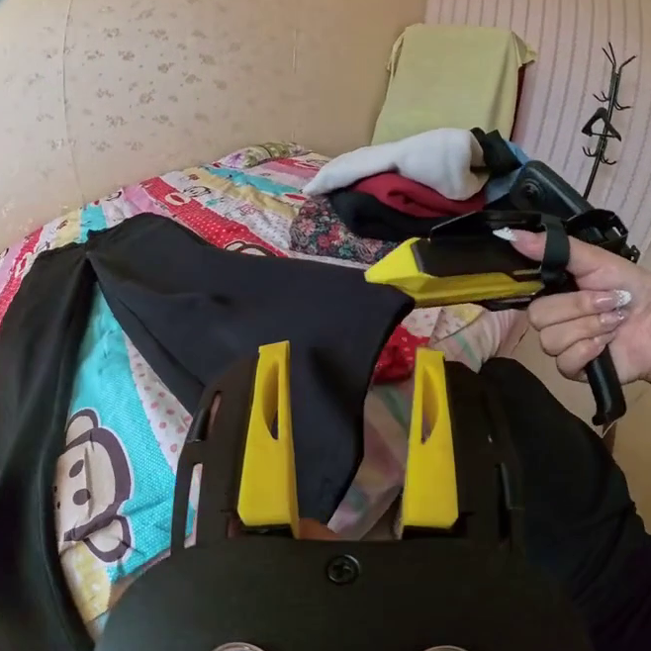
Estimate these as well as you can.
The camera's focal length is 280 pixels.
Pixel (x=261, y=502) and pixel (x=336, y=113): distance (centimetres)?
210.9 cm
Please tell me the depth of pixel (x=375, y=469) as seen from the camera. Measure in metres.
0.241 m
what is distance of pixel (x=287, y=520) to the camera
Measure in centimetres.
5.7 cm
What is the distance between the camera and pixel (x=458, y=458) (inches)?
2.7 in
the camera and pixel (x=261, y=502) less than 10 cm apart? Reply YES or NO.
YES
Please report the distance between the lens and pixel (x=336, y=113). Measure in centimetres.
158.2 cm
